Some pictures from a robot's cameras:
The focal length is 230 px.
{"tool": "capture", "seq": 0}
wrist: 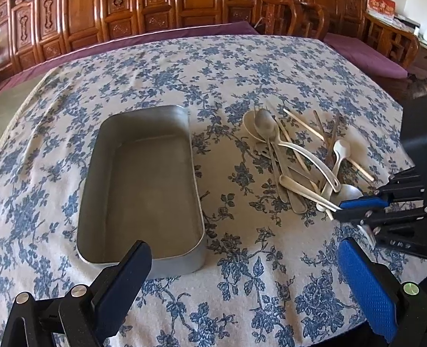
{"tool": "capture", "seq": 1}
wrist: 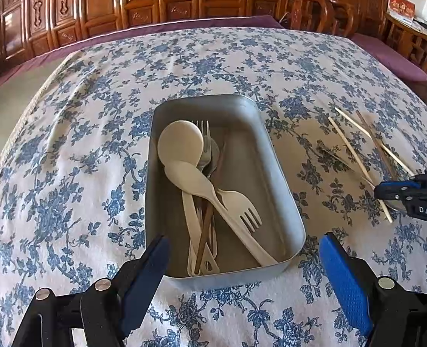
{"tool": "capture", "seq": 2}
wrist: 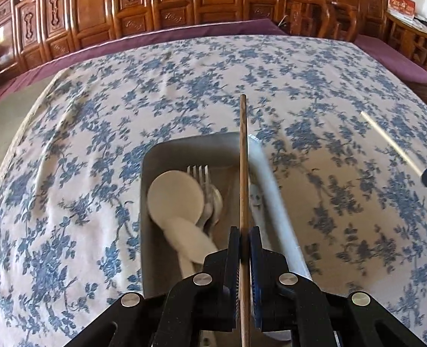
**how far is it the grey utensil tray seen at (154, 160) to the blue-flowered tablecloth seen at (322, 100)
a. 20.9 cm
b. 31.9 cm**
b

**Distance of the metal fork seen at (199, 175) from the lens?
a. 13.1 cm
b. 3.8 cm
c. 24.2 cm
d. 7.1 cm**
c

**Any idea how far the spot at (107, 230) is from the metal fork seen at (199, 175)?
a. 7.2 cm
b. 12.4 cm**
b

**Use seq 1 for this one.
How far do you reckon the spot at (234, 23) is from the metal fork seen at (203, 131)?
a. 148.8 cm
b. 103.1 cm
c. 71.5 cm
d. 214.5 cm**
b

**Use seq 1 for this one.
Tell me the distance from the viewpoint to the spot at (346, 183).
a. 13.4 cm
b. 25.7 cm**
b

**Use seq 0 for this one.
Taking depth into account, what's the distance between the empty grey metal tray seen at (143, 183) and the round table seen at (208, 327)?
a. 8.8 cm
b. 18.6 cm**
b

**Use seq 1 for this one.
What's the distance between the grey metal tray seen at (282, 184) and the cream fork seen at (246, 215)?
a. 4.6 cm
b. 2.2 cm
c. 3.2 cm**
a

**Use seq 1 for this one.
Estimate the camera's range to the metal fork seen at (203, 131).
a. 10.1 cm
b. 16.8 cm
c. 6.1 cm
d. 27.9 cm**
d

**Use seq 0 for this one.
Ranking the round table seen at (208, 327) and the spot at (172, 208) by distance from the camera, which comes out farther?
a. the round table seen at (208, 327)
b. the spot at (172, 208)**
b

